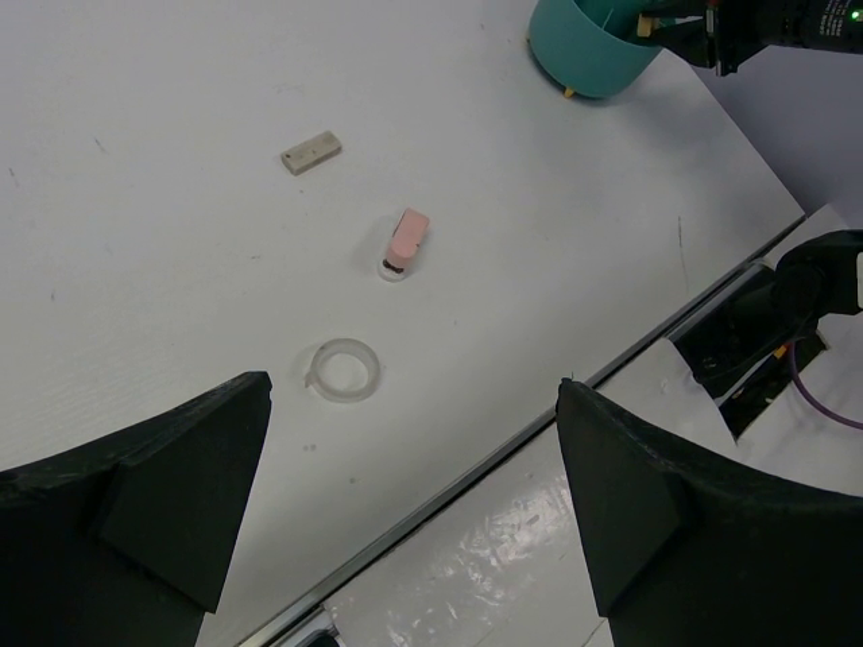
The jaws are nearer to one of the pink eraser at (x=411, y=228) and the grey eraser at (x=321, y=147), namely the pink eraser.
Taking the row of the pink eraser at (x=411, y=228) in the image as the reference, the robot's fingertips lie below it.
